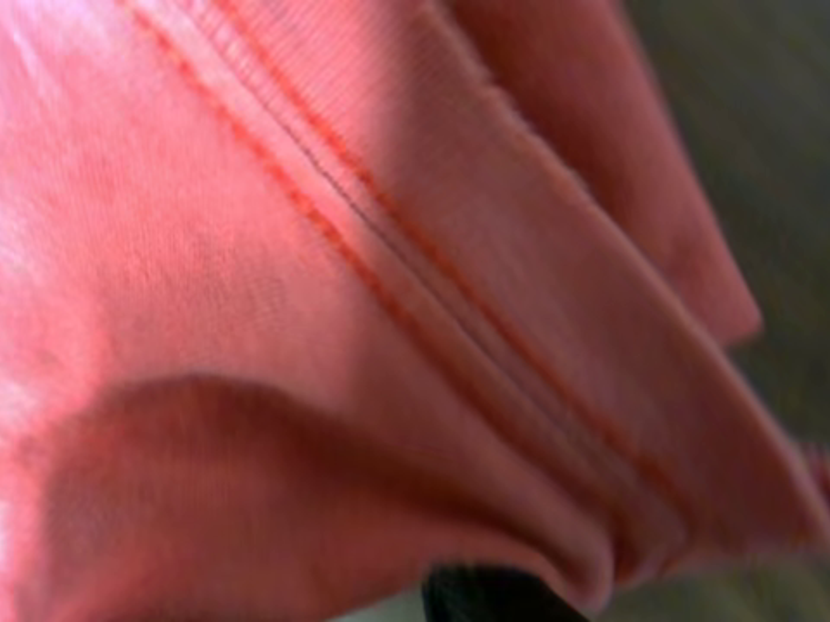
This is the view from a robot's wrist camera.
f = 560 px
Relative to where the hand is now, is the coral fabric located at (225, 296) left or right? Easy: left.
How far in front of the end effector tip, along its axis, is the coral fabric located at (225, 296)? It's 0.9 inches.
